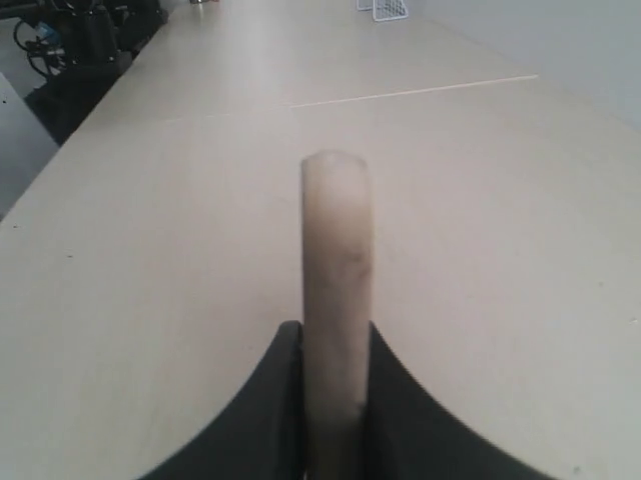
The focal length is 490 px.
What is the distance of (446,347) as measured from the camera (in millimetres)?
322

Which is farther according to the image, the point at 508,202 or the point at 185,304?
the point at 508,202

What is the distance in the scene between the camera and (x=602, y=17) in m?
0.61

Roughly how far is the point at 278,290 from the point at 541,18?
62.7 centimetres

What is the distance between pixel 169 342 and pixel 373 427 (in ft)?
0.97

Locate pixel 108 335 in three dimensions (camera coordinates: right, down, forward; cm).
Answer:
(-15.1, 8.3, 35.8)

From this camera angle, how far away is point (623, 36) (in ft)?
1.91

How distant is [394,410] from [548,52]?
789 millimetres

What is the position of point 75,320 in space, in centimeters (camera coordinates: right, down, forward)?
(-18.3, 7.5, 37.4)

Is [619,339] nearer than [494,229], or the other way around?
[619,339]

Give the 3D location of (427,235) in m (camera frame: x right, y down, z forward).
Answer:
(0.095, 0.013, 0.432)

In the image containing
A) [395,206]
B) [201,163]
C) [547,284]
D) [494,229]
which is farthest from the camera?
[201,163]

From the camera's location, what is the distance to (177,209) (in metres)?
0.51

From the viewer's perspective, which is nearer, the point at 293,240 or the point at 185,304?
the point at 185,304

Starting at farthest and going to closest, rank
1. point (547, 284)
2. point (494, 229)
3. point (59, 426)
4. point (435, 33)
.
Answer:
point (435, 33), point (494, 229), point (547, 284), point (59, 426)

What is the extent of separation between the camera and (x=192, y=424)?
0.947 feet

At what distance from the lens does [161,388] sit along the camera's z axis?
31.3 cm

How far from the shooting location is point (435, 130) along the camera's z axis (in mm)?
628

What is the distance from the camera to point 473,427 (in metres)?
0.27

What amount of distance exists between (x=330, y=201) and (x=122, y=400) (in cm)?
28.7

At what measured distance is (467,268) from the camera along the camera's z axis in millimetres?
389

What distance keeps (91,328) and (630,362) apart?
361 mm

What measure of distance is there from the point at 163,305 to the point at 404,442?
13.38 inches
